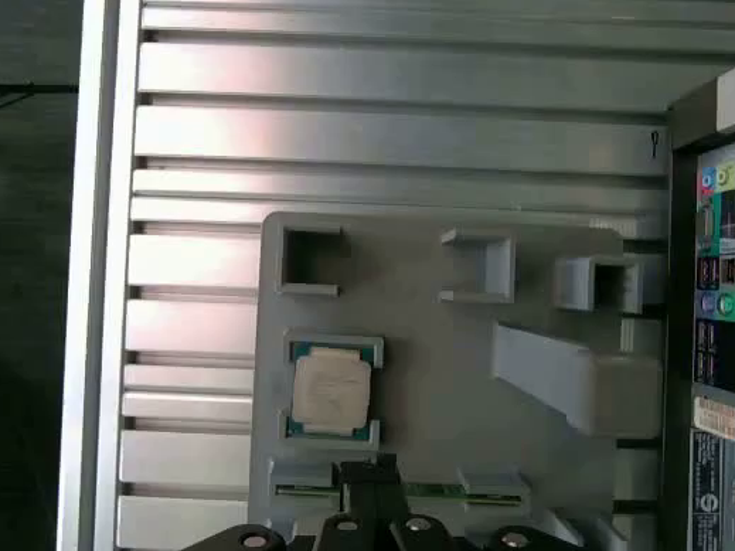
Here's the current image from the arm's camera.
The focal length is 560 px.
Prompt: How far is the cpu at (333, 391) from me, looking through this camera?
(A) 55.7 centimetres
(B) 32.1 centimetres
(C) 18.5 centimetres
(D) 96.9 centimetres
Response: (B)

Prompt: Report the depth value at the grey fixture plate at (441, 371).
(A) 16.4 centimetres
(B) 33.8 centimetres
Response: (B)

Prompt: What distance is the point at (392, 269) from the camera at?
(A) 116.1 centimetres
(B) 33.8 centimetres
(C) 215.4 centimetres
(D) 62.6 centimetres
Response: (B)

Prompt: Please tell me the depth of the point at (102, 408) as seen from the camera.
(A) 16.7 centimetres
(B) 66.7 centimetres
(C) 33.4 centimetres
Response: (C)

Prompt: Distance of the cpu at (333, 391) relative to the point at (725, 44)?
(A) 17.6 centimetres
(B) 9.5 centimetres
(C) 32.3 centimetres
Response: (C)

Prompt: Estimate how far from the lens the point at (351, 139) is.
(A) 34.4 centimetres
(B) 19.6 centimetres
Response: (A)

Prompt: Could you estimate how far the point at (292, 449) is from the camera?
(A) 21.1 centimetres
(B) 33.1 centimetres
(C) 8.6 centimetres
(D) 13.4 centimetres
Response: (B)

